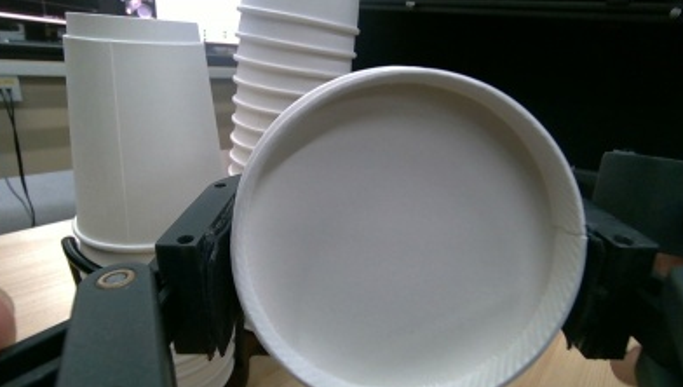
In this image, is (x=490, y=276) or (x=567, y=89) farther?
(x=567, y=89)

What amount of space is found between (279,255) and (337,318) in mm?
19

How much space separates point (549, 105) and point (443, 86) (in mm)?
1110

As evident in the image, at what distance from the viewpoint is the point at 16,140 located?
127.6 centimetres

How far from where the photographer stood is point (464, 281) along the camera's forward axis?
0.275ft

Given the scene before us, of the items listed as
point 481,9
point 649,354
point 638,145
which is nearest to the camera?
point 649,354

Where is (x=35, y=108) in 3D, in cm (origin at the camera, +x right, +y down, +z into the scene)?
(-105.4, -29.1, 129.6)

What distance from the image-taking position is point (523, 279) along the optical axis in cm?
8.3

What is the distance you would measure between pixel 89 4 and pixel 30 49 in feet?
2.66

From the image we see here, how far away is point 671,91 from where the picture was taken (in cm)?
85.3

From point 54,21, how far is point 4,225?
0.84m

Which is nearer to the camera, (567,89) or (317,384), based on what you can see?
(317,384)

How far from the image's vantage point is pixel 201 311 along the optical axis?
0.07 m

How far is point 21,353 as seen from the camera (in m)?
0.06

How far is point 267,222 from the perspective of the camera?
0.260 ft

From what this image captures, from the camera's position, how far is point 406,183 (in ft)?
0.27

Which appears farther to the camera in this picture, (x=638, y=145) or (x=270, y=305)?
(x=638, y=145)

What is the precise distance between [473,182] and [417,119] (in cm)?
1.8

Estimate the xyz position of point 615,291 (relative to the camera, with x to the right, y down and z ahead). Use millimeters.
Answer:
(54, 19, 74)

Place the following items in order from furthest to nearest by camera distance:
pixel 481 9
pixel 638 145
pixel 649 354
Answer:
pixel 481 9 > pixel 638 145 > pixel 649 354

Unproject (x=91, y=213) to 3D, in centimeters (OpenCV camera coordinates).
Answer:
(-12.7, 1.0, 19.1)

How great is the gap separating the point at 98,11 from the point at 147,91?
1.94 meters

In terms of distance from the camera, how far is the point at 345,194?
0.265 ft
